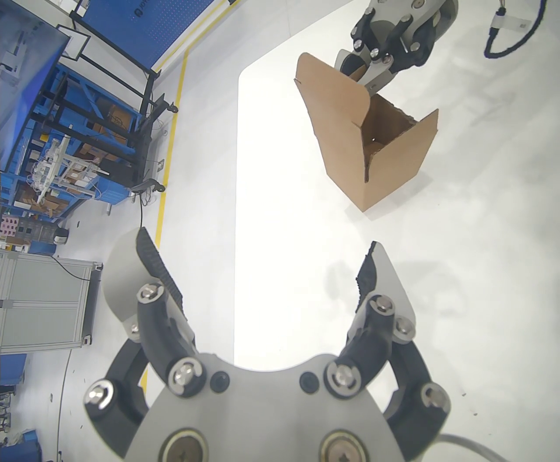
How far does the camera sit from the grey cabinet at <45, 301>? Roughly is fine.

202 cm

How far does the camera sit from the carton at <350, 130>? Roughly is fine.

15 cm

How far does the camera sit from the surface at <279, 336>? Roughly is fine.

36 cm

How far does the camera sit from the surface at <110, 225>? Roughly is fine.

273 cm

